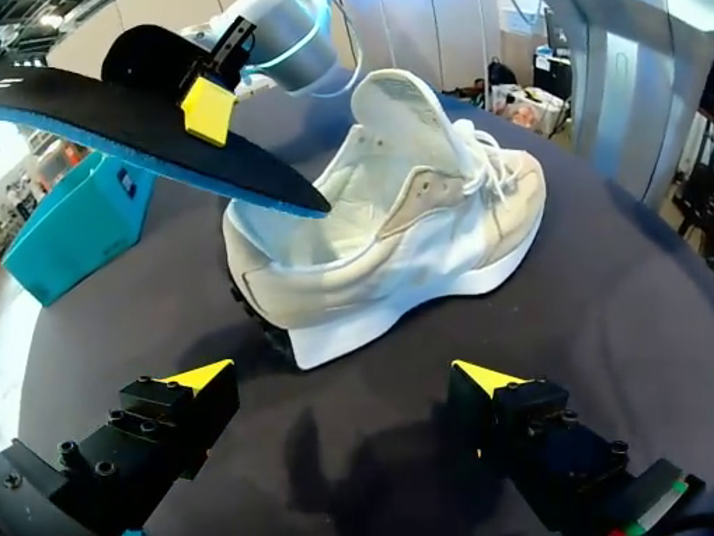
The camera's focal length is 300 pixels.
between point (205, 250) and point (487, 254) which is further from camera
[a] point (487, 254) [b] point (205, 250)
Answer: b
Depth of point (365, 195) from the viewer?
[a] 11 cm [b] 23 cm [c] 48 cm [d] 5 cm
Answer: b
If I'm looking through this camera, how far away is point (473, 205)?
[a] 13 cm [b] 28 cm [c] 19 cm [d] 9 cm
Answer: c
